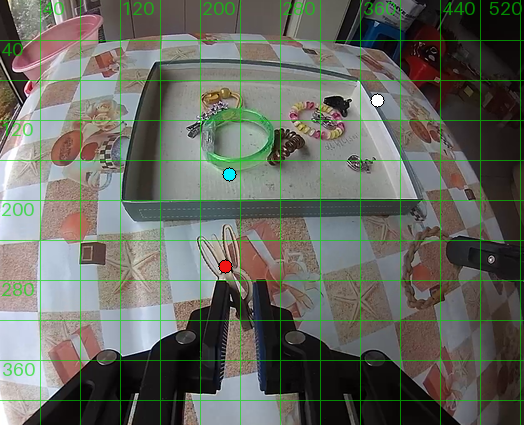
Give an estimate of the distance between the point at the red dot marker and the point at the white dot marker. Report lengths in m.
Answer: About 0.390 m
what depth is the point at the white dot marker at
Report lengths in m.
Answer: About 0.374 m
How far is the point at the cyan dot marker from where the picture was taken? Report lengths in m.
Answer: About 0.243 m
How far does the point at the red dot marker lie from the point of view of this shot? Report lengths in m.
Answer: About 0.136 m
